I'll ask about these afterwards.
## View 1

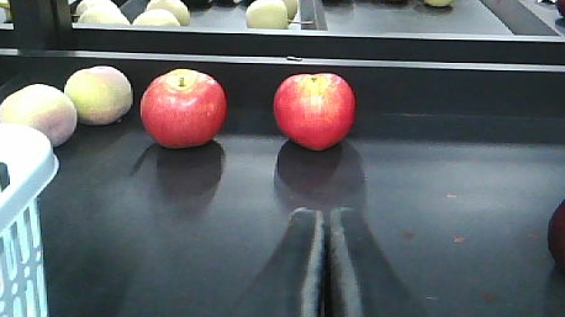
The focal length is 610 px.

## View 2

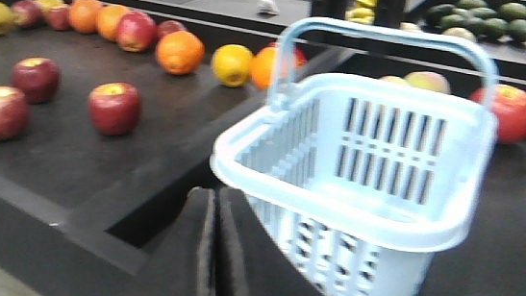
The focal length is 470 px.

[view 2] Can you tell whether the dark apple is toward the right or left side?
Left
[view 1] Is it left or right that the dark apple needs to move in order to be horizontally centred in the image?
Right
